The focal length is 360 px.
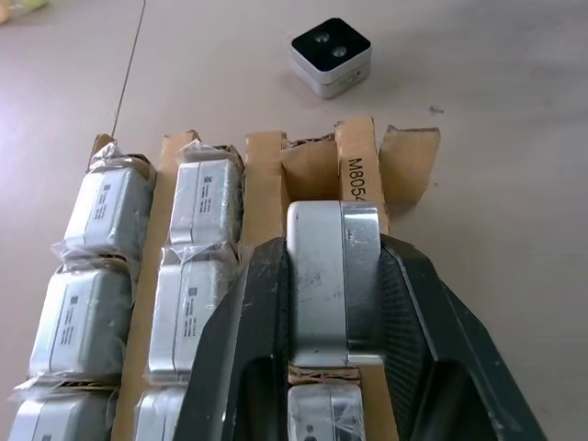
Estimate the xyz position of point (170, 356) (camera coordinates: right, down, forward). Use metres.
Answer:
(-0.042, 0.045, 0.121)

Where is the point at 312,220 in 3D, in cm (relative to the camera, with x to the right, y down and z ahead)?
(0.4, 0.0, 8.9)

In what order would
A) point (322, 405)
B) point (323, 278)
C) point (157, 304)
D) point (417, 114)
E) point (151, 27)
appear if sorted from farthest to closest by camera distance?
point (151, 27)
point (417, 114)
point (157, 304)
point (322, 405)
point (323, 278)

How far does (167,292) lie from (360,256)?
0.260 feet

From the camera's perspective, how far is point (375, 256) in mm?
85

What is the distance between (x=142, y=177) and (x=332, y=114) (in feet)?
0.390

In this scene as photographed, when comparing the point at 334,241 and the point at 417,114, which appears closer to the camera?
the point at 334,241

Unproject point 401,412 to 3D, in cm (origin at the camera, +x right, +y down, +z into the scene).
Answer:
(2.1, 3.7, 6.9)

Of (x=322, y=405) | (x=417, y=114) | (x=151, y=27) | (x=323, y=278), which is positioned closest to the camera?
(x=323, y=278)

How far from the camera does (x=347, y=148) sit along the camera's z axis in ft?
0.554

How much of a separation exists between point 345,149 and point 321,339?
110 millimetres

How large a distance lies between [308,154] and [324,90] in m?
0.082

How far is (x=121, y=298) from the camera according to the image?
0.144 m

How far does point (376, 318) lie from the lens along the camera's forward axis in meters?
0.080

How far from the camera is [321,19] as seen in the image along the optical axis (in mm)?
261

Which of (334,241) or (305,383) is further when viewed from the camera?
(305,383)

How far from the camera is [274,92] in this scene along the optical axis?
0.778 feet

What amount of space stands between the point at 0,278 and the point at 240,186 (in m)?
0.140

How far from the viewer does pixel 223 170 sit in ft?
0.508

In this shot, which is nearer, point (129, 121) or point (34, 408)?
point (34, 408)

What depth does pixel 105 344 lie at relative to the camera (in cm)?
13.3

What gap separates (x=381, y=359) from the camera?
79 millimetres

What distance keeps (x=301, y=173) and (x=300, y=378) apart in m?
0.094
